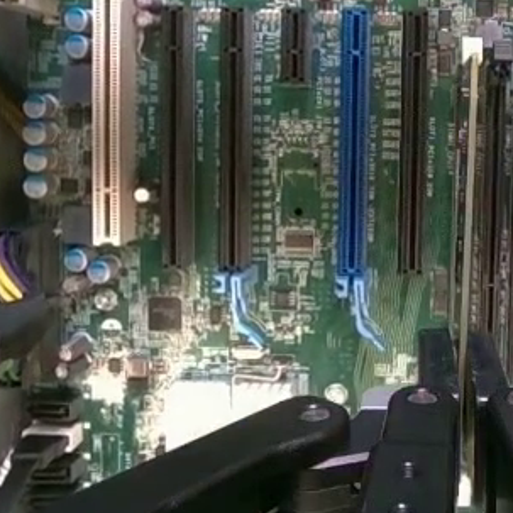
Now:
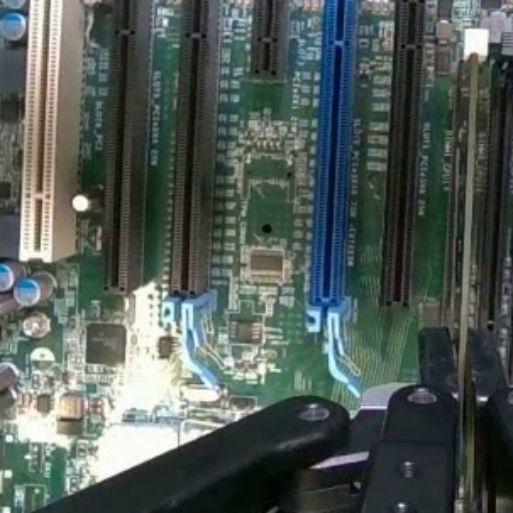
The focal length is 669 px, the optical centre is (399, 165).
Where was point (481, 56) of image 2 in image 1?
[477, 60]
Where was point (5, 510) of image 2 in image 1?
[86, 455]
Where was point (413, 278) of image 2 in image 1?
[425, 249]
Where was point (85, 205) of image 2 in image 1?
[146, 196]
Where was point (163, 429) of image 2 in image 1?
[217, 383]
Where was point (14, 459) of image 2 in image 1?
[92, 413]
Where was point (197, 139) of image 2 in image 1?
[237, 137]
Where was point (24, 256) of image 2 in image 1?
[97, 241]
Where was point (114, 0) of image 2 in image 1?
[162, 21]
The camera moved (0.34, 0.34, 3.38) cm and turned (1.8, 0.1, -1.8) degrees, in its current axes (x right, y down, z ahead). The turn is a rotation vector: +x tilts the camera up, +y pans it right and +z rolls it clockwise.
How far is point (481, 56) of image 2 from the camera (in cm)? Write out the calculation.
In image 1: (477, 60)
Lens distortion: small
With the camera's turn undone = (477, 60) rotated by (-1.8, -0.1, 1.8) degrees = (478, 84)
Shift in y = 84 − 56 = 28 px
Pixels from centre = 84 − 165 = -81 px
Depth = (focal length × move down − pixels from centre × move ahead) / shift = (669 × 0.34 − (-81) × 3.38) / 28 = (227.46 − (-273.78)) / 28 = 501.24 / 28 = 17.9 cm
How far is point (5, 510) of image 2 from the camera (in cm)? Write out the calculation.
In image 1: (86, 455)
Lens distortion: too large to triangulate
Estimated depth ≈ 19.8 cm
